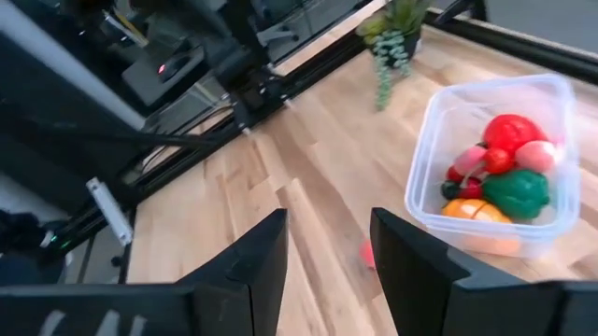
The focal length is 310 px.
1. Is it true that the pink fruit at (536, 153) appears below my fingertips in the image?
No.
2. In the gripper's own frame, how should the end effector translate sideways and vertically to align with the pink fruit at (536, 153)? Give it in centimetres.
Aligning the claw with the pink fruit at (536, 153) in the end effector's frame takes 19.9 centimetres right and 2.8 centimetres down.
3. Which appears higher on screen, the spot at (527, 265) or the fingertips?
In the frame, the fingertips appear higher than the spot at (527, 265).
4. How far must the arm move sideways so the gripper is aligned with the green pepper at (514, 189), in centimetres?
It comes to 18.2 centimetres right.
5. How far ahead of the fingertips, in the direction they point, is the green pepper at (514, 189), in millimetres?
Estimated 159 millimetres.
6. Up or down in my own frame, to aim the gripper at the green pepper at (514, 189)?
To aim directly at the green pepper at (514, 189), the end effector must shift, in its own frame, down.
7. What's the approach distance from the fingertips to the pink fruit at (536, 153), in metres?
Close to 0.167 metres.
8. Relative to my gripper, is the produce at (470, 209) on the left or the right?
It's right for the produce at (470, 209).
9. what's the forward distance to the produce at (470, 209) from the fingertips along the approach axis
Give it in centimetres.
Something like 16.9 centimetres.
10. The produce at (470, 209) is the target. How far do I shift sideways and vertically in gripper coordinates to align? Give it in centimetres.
Aligning the claw with the produce at (470, 209) in the gripper frame takes 15.1 centimetres right and 8.6 centimetres down.
